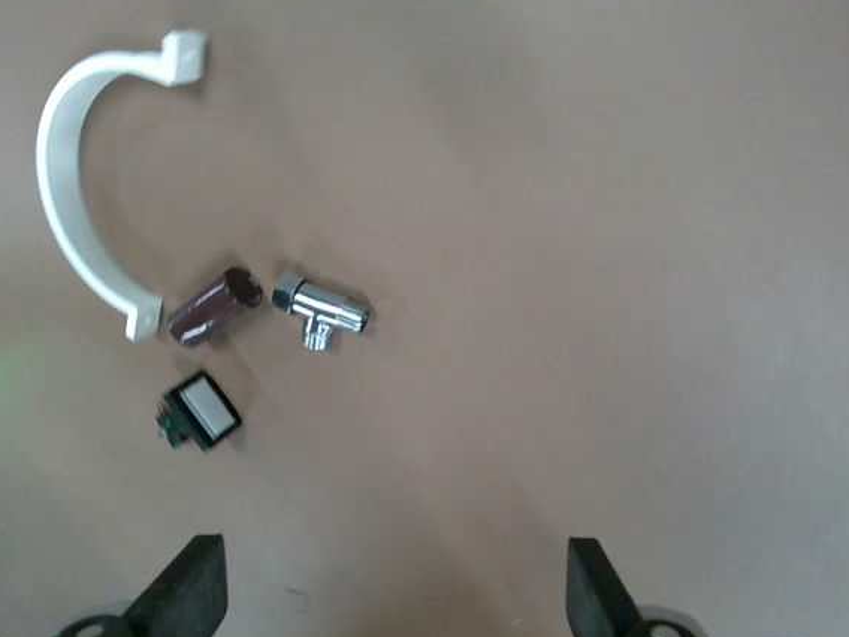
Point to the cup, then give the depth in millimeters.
I can't tell, because I don't see any cup.
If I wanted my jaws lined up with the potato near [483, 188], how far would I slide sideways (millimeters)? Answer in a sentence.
I'd need a view that shows the potato, and this one doesn't.
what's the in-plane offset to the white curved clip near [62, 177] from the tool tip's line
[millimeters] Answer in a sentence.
I'd say 234 millimetres to the left and 157 millimetres up.
